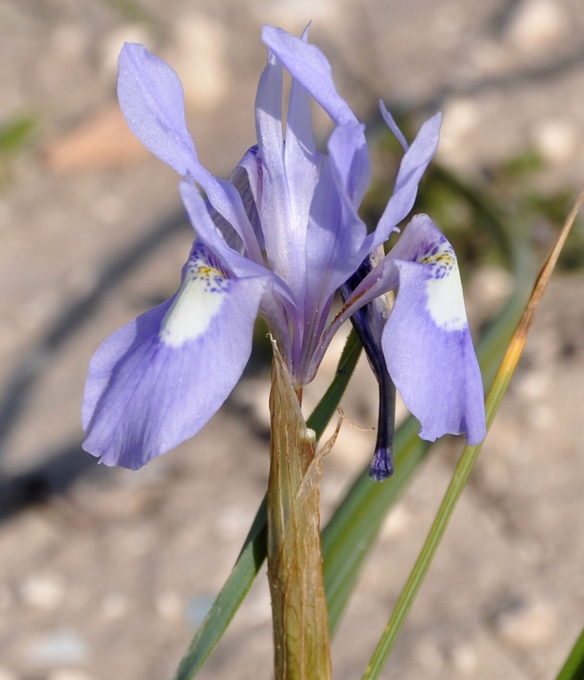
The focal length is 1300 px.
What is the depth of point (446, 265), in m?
0.116
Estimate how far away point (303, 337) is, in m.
0.121
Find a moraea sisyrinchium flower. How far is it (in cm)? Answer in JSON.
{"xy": [280, 268], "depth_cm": 12.3}
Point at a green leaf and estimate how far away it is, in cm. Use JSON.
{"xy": [258, 534], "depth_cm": 12.2}
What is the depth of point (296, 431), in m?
0.117
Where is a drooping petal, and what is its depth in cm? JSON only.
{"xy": [433, 337], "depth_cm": 11.1}
